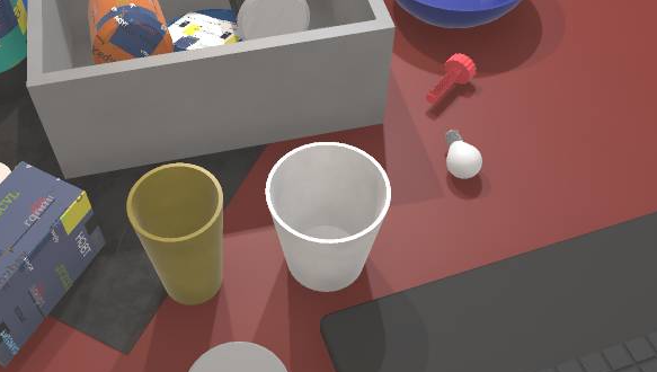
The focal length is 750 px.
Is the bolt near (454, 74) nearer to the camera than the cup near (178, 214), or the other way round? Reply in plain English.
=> the cup
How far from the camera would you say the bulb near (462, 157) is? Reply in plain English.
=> That's 65.6 centimetres.
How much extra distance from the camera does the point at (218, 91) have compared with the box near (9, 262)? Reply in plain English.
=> Just about 10.0 centimetres.
